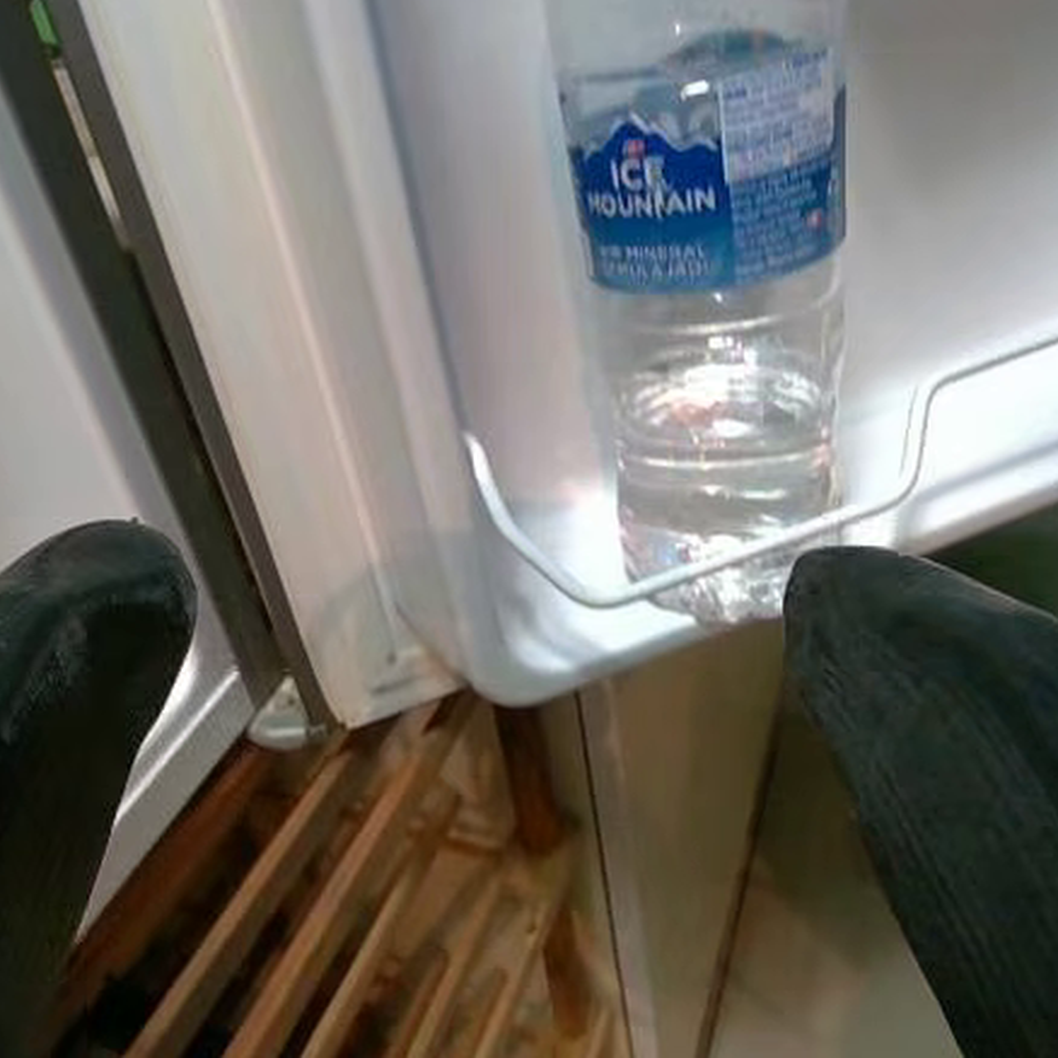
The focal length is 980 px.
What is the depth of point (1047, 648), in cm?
6.9
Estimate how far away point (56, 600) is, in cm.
7.4
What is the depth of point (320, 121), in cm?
21.5
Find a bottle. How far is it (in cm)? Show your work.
Location: (694, 8)
Opposite edges: (582, 235), (840, 239)
Apparent span = sqrt((840 - 582)^2 + (239 - 235)^2) = 258 px
Real span: about 5.8 cm
Distance = focal length * real span / apparent span = 980 * 5.8 / 258 = 22.0 cm
